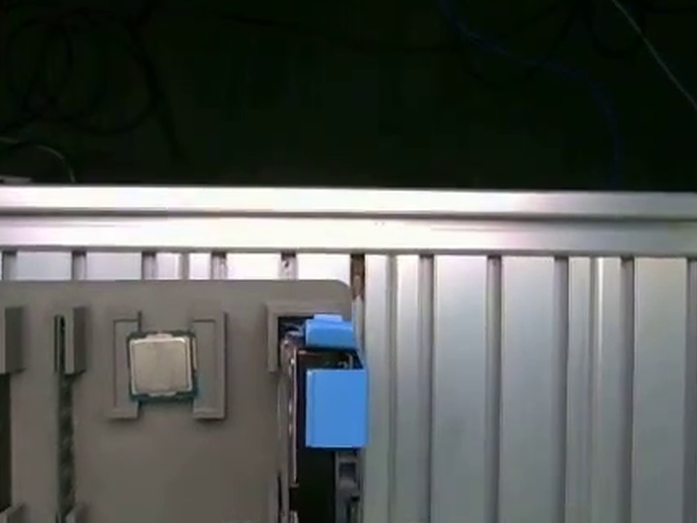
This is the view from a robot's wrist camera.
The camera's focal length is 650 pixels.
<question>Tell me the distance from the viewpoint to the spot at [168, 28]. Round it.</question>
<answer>118 centimeters.</answer>
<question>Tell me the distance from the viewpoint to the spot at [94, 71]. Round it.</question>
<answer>117 centimeters.</answer>
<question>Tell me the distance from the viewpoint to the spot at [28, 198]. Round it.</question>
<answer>36 centimeters.</answer>
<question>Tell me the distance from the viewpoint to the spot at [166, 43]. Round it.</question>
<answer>118 centimeters.</answer>
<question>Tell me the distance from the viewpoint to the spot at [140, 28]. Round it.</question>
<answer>118 centimeters.</answer>
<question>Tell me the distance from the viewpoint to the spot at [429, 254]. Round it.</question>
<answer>38 centimeters.</answer>
